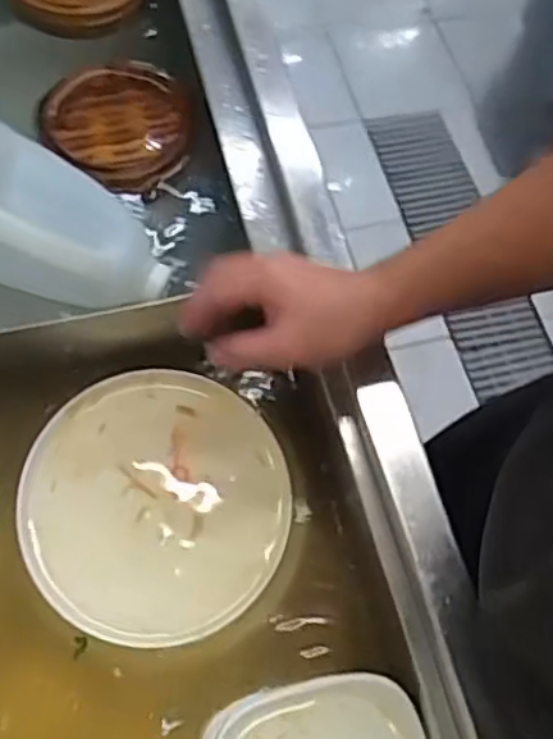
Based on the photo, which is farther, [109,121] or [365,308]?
[109,121]

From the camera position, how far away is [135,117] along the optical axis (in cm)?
78.3

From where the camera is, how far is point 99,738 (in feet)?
1.995

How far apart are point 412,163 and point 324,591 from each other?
131.4cm

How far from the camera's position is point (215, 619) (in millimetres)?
631

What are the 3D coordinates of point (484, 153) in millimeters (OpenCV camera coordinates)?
(491, -511, 1742)

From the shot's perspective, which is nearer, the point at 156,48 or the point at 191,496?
the point at 191,496

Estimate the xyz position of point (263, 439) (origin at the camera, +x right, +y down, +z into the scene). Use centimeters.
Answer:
(-1.3, 6.5, 71.1)

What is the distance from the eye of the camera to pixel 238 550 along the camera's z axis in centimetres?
66.7

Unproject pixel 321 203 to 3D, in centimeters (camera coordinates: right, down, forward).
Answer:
(3.9, -14.2, 62.8)

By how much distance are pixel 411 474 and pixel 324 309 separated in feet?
0.445

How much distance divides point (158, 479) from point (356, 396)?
0.718 feet

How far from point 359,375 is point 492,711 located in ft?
0.756

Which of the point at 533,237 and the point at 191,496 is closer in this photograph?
the point at 533,237

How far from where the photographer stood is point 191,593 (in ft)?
2.105

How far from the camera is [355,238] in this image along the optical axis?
65.37 inches

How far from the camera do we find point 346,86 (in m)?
1.719

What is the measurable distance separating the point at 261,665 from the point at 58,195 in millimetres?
433

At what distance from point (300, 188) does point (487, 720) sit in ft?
1.332

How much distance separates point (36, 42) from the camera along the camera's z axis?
822 mm

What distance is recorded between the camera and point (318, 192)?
2.067 feet

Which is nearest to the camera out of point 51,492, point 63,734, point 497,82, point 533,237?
point 533,237

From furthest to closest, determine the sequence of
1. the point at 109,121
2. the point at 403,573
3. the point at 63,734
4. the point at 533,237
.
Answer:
the point at 109,121
the point at 63,734
the point at 403,573
the point at 533,237
